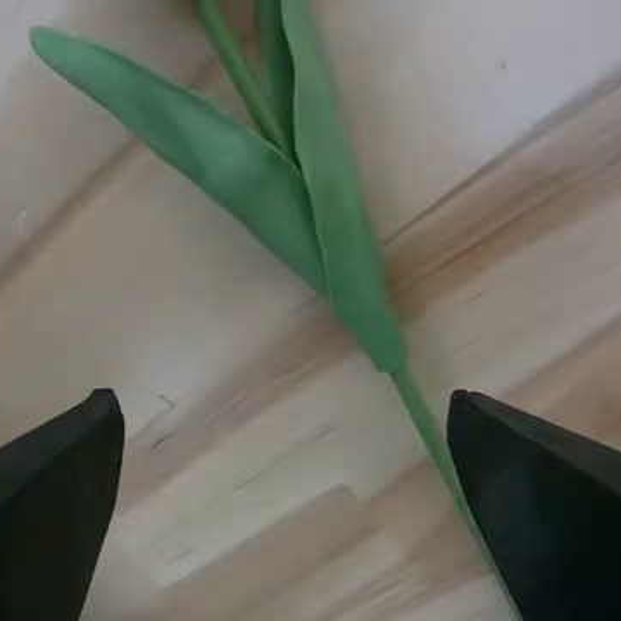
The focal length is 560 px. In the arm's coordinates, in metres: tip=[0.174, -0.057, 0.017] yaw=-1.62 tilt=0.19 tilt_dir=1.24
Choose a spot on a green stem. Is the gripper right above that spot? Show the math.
Green stem: at (226, 49)
Where the gripper would land: (301, 356)
Gap right in the picture ≈ -0.016 m
Gap up in the picture ≈ 0.069 m
Picture right, in the arm's axes = (cos(yaw), sin(yaw)) = (cos(-1.62), sin(-1.62)) = (-0.049, -0.999)
Picture up, in the arm's axes = (-sin(yaw), cos(yaw)) = (0.999, -0.049)
Move = gap right · picture right + gap up · picture up = -0.016 · (-0.049, -0.999) + 0.069 · (0.999, -0.049) = (0.070, 0.013) m
New position = tip + move = (0.174, -0.057) + (0.070, 0.013) = (0.244, -0.044) m
Length of the move = √(0.070² + 0.013²) = 0.071 m
Lined up (within 0.02 m)? 0.071 ≥ 0.02, so no
